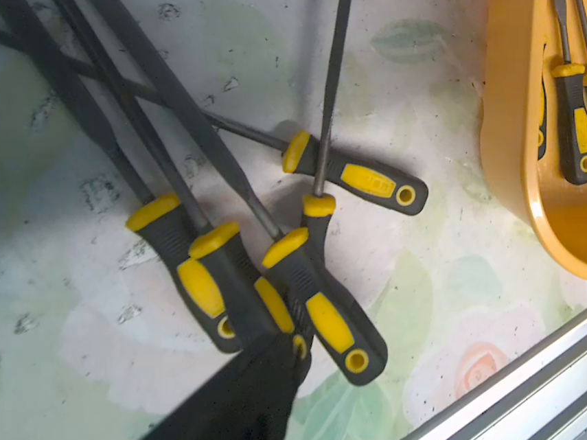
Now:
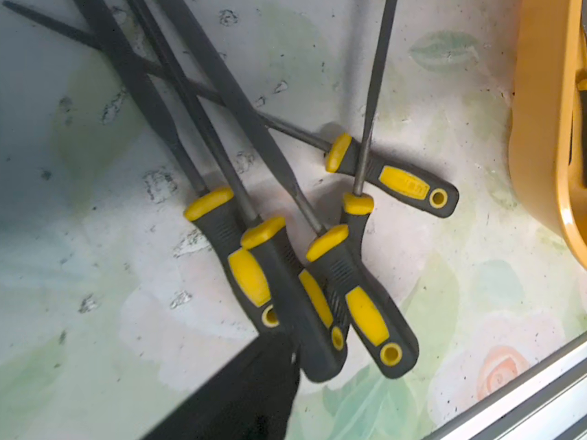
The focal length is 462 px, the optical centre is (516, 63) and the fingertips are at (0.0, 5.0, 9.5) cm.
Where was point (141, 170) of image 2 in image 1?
[77, 179]
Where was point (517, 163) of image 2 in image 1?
[488, 155]
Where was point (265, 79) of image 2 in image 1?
[213, 76]
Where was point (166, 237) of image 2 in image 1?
[109, 249]
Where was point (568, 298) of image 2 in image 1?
[547, 290]
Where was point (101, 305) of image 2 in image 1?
[40, 325]
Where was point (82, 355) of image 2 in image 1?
[20, 379]
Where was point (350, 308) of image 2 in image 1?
[312, 315]
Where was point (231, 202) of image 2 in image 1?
[179, 209]
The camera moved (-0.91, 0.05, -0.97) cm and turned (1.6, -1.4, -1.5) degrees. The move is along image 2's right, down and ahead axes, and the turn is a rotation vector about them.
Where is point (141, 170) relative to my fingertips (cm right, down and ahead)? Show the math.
Match in image 1: (77, 179)
Lens distortion: small
Corrected for the turn = (77, 179) rotated by (-1.6, 1.4, 1.5) degrees = (92, 179)
Shift in x = 92 − 141 = -49 px
Pixels from centre = 92 − 516 = -424 px
Depth = (focal length × move right − pixels from centre × move ahead) / shift = (462 × (-0.91) − (-424) × (-0.97)) / (-49) = (-420.42 − 411.28) / (-49) = -831.7 / (-49) = 17.0 cm
Right of the camera ≈ -13.8 cm
Down from the camera ≈ 3.6 cm
From the fingertips = (right, down, depth) − fingertips = (-13.8, 3.6, 17.0) − (0.0, 5.0, 9.5) = (-13.8, -1.4, 7.5) cm
Is that point where the fingertips would close? no
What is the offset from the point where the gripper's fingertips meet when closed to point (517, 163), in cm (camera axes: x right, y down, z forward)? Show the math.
Match in image 1: (488, 155)
Lens distortion: small
Corrected for the turn = (488, 155) rotated by (-1.6, 1.4, 1.5) degrees = (497, 168)
Shift in x = 497 − 517 = -20 px
Pixels from centre = 497 − 516 = -19 px
Depth = (focal length × move right − pixels from centre × move ahead) / shift = (462 × (-0.91) − (-19) × (-0.97)) / (-20) = (-420.42 − 18.43) / (-20) = -438.85 / (-20) = 21.9 cm
Right of the camera ≈ 0.1 cm
Down from the camera ≈ 4.4 cm
From the fingertips = (right, down, depth) − fingertips = (0.1, 4.4, 21.9) − (0.0, 5.0, 9.5) = (0.1, -0.6, 12.4) cm
Is that point where the fingertips would close? no
